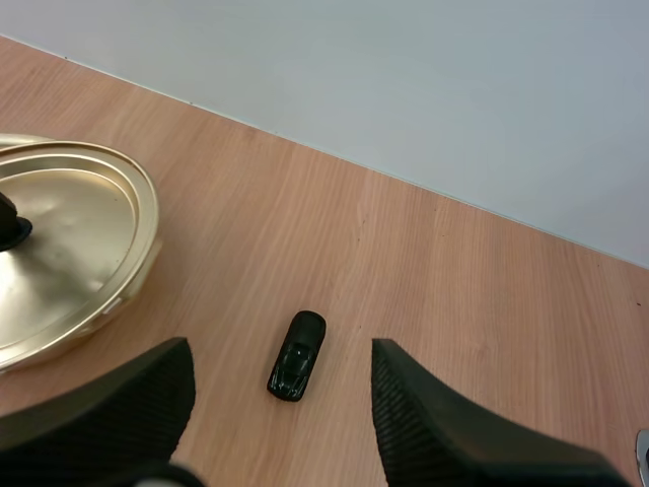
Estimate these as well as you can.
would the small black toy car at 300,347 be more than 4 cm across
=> No.
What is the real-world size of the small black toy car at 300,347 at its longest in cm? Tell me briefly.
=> Probably 6.7 cm.
